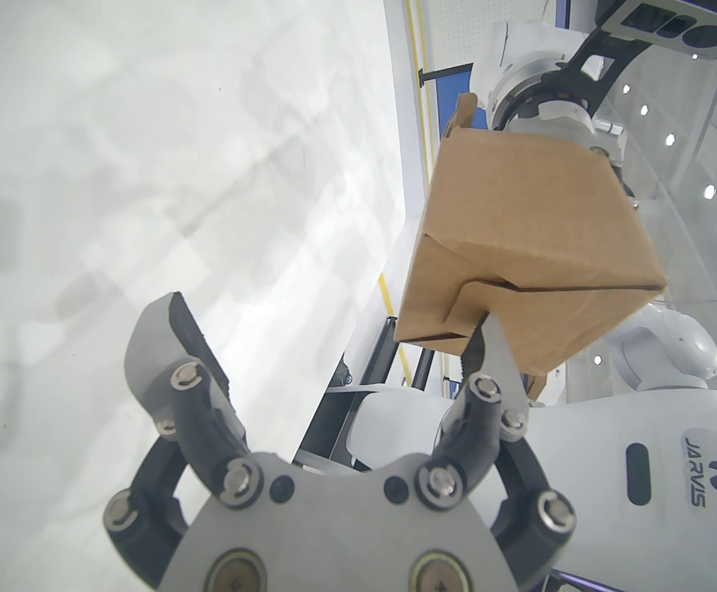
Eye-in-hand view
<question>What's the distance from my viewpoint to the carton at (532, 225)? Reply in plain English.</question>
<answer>Maybe 95 millimeters.</answer>
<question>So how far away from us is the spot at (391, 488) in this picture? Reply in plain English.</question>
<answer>About 58 millimeters from the camera.</answer>
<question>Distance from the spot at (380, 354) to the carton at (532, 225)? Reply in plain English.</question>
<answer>About 2145 millimeters.</answer>
